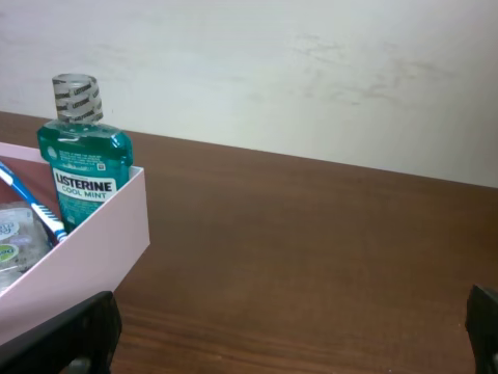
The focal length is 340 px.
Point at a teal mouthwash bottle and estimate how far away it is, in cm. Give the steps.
Pixel: (84, 145)
Opposite edges: (45, 159), (125, 134)
Span in pixels = sqrt((125 - 45)^2 + (159 - 134)^2) = 84 px
Actual span: about 7.2 cm
Distance from the camera = focal length * actual span / span in pixels = 340 * 7.2 / 84 = 29.1 cm
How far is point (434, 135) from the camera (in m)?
0.587
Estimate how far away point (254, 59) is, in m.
0.555
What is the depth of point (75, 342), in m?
0.076
